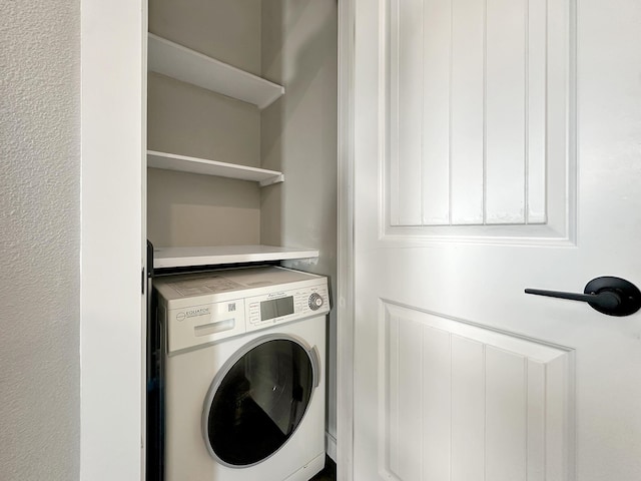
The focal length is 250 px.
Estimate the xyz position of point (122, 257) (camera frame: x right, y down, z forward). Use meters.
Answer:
(-0.40, 0.03, 0.50)

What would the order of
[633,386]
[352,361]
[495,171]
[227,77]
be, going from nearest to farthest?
1. [633,386]
2. [495,171]
3. [352,361]
4. [227,77]

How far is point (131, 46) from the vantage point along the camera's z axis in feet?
1.65

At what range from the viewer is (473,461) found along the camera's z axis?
0.65m

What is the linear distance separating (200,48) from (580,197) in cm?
198

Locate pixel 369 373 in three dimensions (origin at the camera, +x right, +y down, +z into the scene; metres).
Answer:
(0.18, 0.50, 0.93)

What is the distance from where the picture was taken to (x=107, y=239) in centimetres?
49

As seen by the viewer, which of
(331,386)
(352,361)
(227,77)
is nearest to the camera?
(352,361)

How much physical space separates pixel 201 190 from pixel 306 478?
5.30 feet

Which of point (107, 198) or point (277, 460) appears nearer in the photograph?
point (107, 198)

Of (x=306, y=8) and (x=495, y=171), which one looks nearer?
(x=495, y=171)

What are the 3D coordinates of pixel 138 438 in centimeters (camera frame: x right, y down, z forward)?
(-38, 42, 52)

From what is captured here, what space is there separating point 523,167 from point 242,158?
1.59 m

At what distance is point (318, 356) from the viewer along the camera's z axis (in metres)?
1.15

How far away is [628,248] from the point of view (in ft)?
1.45

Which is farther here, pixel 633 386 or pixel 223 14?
pixel 223 14

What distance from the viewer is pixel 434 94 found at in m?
0.72

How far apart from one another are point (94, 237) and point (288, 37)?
1.61 m

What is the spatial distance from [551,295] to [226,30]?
2191 millimetres

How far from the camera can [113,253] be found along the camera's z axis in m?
0.49

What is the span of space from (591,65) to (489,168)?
9.2 inches

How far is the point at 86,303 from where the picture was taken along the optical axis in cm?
47

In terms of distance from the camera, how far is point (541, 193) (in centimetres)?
54
